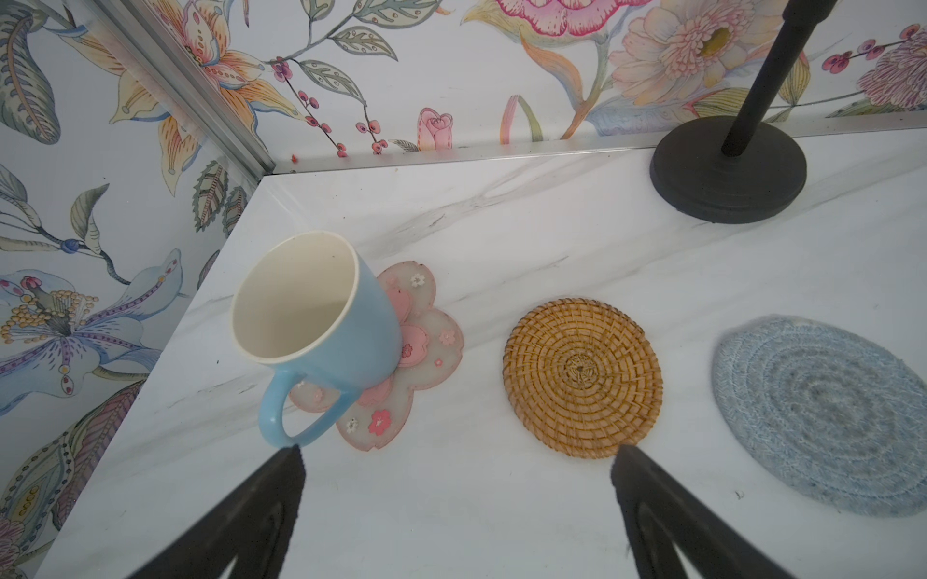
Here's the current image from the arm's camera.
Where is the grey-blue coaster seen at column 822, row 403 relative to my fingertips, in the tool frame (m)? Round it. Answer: 0.22 meters to the right / 0.06 meters down / 0.08 meters forward
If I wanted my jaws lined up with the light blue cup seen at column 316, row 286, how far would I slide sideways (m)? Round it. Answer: 0.10 meters to the left
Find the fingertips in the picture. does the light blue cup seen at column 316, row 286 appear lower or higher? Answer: higher
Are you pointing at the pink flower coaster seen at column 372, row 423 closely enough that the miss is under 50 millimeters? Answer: no
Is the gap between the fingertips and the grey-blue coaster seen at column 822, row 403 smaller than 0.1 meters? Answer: no
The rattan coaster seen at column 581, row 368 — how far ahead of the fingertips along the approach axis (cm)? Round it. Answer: 12 centimeters
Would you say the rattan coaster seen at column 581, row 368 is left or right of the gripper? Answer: right
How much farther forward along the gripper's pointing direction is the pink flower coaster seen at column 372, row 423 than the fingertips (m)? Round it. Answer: 0.12 meters
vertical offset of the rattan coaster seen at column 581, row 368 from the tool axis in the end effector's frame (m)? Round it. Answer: 0.07 meters down
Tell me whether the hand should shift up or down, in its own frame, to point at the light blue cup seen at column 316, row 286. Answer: down
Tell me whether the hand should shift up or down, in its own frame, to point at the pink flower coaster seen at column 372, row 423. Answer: down
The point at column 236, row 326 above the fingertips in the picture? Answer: yes
